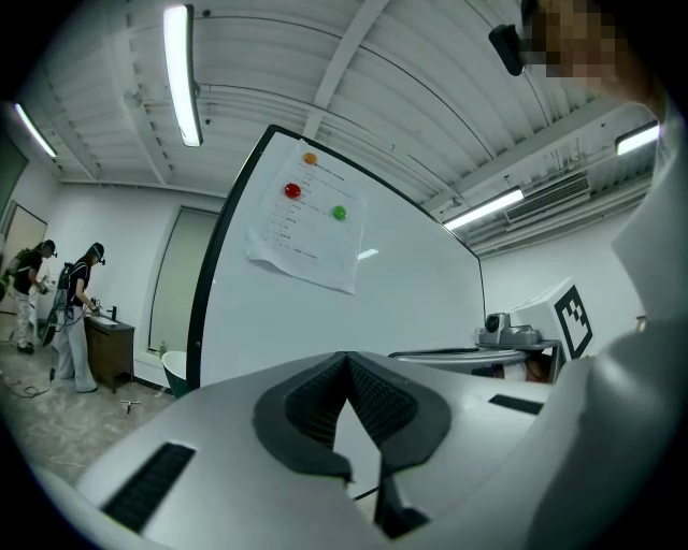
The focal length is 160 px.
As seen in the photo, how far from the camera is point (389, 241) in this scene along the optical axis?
1.328 feet

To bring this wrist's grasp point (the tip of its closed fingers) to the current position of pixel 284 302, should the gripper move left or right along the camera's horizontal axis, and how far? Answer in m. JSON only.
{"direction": "left", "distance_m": 0.103}

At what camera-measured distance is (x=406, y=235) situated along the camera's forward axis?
454mm

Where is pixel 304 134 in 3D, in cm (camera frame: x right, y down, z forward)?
(-34.5, -121.9, 113.4)

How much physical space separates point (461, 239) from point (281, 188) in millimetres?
3598

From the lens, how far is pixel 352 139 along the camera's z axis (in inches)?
52.20

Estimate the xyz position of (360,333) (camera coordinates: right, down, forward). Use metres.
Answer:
(0.032, 0.117, 0.308)

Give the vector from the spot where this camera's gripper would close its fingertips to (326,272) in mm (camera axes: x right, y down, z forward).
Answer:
(-41, -57, 184)

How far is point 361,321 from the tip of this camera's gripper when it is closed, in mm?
211

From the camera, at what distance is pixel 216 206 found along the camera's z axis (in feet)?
6.544

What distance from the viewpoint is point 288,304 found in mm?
249

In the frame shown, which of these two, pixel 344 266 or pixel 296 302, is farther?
pixel 344 266

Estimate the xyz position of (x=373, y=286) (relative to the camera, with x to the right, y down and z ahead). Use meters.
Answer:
(0.063, 0.026, 0.347)

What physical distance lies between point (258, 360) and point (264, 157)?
372 millimetres

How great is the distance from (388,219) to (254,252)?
1.125 ft

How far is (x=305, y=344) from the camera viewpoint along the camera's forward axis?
0.822 feet

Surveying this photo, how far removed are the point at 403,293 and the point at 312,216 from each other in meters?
0.284

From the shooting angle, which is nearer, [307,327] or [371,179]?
[307,327]

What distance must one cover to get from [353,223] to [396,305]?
216 millimetres

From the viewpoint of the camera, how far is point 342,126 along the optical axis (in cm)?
118.7

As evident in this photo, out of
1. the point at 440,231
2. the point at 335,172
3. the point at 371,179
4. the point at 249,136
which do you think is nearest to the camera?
the point at 335,172

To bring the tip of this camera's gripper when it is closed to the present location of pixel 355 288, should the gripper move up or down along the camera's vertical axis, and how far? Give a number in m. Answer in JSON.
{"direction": "up", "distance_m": 0.025}

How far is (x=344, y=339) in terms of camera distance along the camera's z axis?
288 millimetres

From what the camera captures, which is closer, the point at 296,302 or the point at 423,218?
the point at 296,302

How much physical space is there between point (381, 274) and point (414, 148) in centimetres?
172.6

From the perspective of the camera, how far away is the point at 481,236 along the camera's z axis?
7.999 ft

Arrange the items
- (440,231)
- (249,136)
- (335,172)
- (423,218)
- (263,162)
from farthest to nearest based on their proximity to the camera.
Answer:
(249,136) > (440,231) > (423,218) > (335,172) > (263,162)
